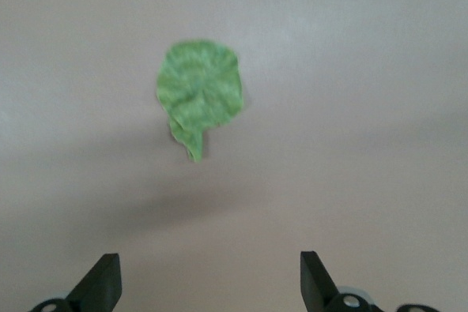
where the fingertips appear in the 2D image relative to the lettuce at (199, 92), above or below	below
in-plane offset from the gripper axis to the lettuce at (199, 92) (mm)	27 left and 99 up
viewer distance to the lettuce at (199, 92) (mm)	377
